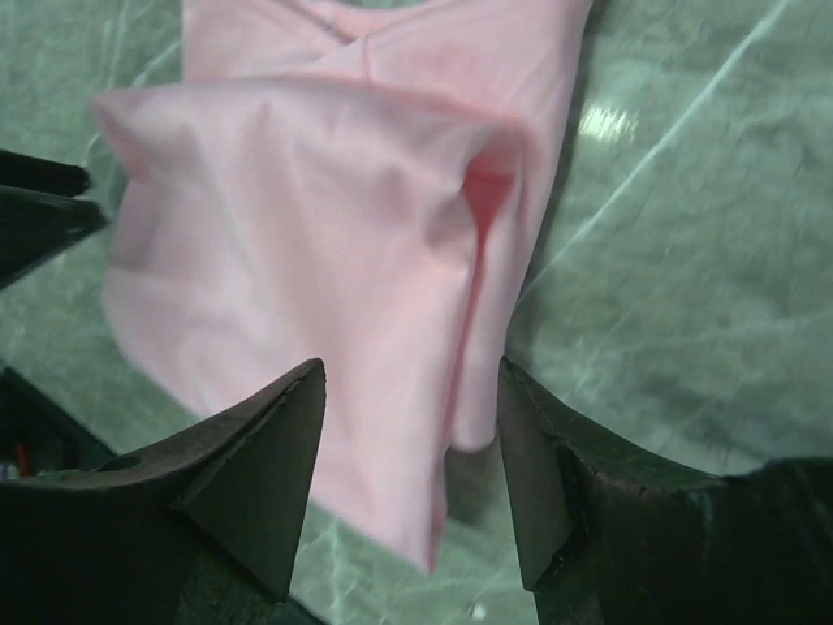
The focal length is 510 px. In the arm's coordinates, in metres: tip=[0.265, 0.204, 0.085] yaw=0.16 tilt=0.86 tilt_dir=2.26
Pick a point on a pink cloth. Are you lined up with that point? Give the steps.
Pink cloth: at (342, 172)
Going straight down, the gripper lands at: (476, 342)
Offset right in the picture ≈ -0.046 m
Offset up in the picture ≈ 0.062 m
Picture right, in the arm's axes = (cos(yaw), sin(yaw)) = (cos(0.16), sin(0.16)) = (0.987, 0.159)
Picture up, in the arm's axes = (-sin(yaw), cos(yaw)) = (-0.159, 0.987)
Move = offset right * picture right + offset up * picture up = -0.046 * (0.987, 0.159) + 0.062 * (-0.159, 0.987) = (-0.055, 0.054) m
New position = tip + move = (0.265, 0.204) + (-0.055, 0.054) = (0.210, 0.258) m
Length of the move = sqrt((-0.055)^2 + 0.054^2) = 0.077 m
Lined up (within 0.02 m)? 0.077 >= 0.02, so no
